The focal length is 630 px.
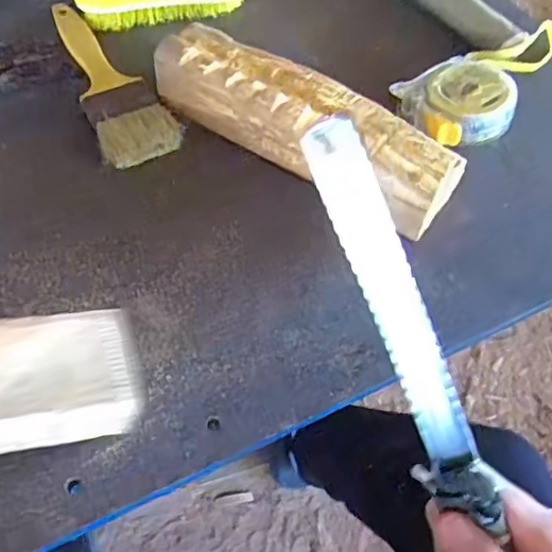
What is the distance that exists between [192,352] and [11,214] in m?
0.14

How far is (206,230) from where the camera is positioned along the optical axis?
376 mm

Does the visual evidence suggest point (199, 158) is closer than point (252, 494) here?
Yes

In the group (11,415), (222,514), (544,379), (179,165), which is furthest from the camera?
(544,379)

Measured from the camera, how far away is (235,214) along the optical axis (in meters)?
0.38

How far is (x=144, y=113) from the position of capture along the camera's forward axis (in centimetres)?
40.8

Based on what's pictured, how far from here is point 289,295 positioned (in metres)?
0.35

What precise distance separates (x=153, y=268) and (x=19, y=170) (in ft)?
0.38

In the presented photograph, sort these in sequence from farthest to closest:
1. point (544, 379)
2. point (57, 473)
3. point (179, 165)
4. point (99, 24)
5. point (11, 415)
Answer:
point (544, 379), point (99, 24), point (179, 165), point (57, 473), point (11, 415)

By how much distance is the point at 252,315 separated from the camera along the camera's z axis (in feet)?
1.13

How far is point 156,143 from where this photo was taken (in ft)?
1.30

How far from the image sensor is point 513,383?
1.16 meters

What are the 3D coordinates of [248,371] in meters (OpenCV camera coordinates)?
(-0.014, 0.049, 0.327)

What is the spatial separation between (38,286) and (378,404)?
890 millimetres

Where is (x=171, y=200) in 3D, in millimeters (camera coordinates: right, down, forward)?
(-65, -47, 388)

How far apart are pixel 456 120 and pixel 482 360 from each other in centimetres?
87.1

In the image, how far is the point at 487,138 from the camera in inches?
16.22

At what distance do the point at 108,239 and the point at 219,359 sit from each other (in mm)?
103

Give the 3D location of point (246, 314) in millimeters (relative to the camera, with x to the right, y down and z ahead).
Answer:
(-16, 21, 346)

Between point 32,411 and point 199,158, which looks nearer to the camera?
point 32,411

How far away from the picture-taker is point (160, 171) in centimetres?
40.0

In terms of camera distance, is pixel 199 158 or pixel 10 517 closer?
pixel 10 517

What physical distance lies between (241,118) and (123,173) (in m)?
0.08
